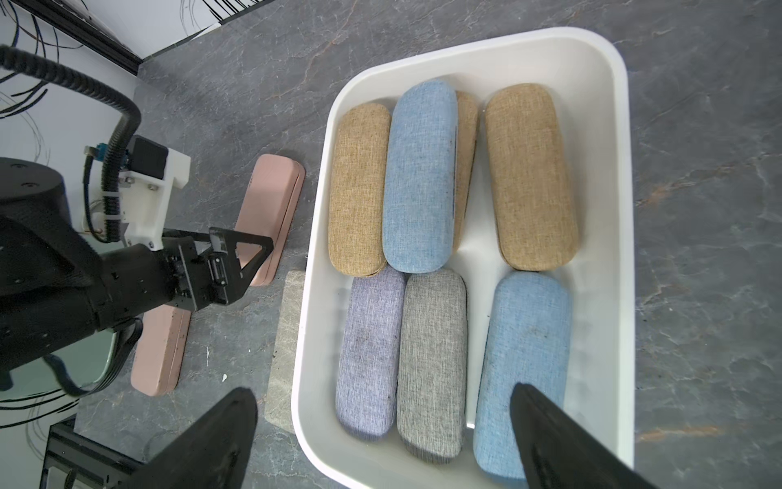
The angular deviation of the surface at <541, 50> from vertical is 9 deg.
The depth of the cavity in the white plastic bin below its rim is 6.9 cm.
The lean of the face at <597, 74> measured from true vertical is 12 deg.
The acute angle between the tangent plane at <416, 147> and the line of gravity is 86 deg.
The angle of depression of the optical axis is 67 deg.
